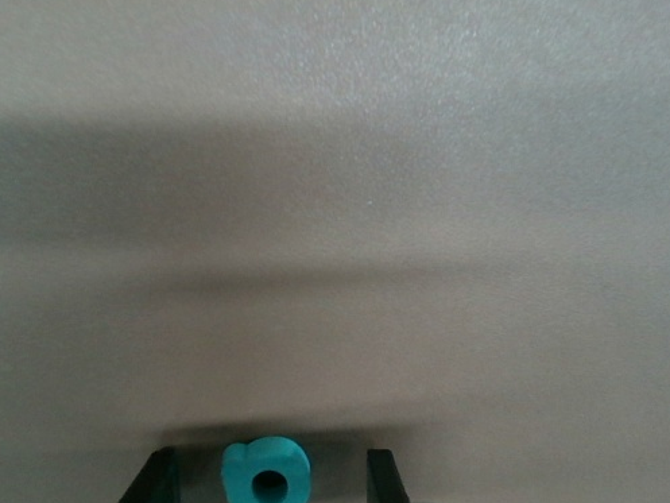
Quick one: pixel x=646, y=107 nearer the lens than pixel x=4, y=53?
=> No.
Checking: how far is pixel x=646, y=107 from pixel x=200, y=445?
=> Roughly 15.4 cm.
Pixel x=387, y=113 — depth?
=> It's about 13.4 cm away.
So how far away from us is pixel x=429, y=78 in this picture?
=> Somewhere near 13.3 cm.
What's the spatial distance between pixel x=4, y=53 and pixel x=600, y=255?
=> About 16.2 cm.
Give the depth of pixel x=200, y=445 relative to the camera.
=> About 14.9 cm from the camera.
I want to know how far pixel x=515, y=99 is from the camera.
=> I'd say 13.7 cm.
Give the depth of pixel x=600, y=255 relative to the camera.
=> Estimated at 15.2 cm.
